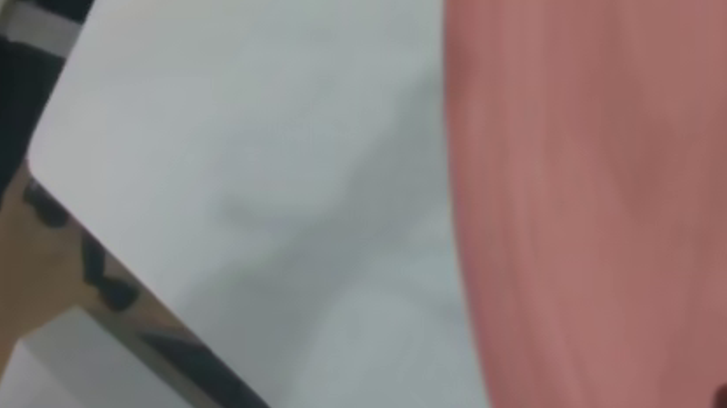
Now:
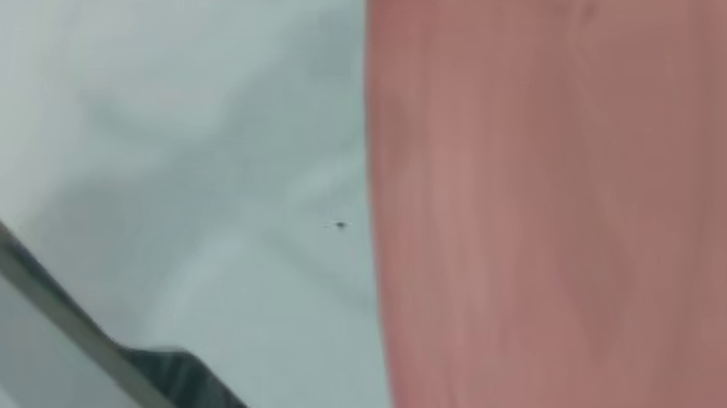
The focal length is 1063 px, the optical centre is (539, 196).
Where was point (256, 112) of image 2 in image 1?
[400, 207]
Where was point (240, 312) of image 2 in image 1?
[394, 393]
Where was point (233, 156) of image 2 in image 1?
[380, 248]
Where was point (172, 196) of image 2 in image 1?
[324, 288]
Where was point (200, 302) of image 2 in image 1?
[355, 385]
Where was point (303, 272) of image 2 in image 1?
[452, 353]
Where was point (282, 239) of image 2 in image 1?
[430, 323]
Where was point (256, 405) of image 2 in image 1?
out of view
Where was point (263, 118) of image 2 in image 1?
[406, 211]
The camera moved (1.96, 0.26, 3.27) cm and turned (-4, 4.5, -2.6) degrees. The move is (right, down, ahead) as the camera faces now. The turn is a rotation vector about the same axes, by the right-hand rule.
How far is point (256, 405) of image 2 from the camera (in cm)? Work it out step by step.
Same point in image 1: out of view, so can't triangulate
Estimated depth ~ 45.6 cm
